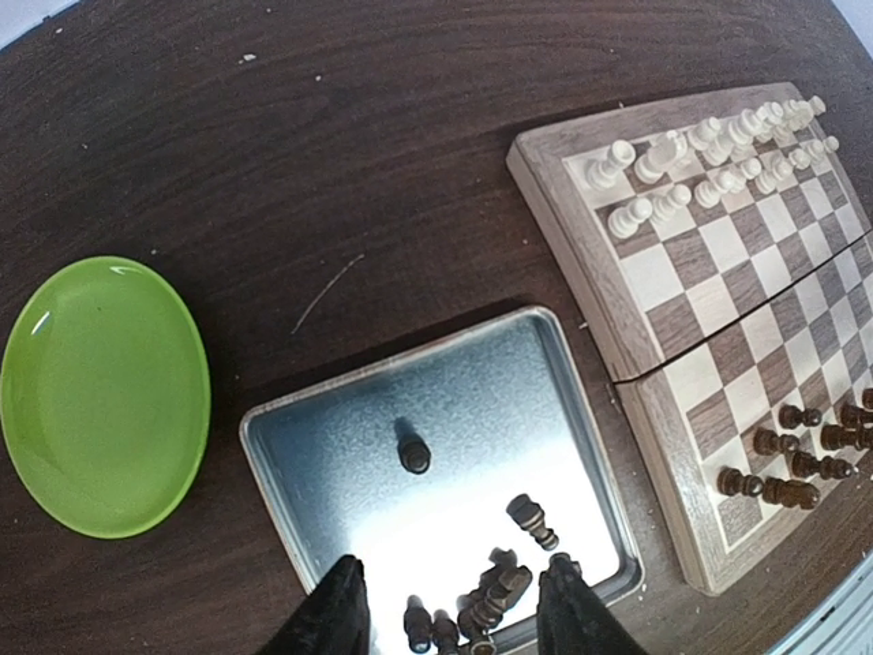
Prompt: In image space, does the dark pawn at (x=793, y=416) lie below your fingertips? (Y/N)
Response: N

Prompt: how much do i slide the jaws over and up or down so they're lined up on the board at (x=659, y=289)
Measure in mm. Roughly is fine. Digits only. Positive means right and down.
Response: (+109, -18)

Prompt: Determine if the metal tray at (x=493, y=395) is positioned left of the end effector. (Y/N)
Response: N

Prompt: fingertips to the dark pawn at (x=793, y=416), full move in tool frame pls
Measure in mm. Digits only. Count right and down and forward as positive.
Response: (+202, +45, +119)

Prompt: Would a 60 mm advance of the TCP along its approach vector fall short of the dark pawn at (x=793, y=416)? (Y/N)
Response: Y

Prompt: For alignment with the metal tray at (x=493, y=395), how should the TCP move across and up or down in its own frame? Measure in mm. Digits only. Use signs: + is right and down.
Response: (+20, +34)

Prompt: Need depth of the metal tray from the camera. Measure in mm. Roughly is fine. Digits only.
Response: 232

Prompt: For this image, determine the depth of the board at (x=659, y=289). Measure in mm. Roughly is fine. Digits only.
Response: 226

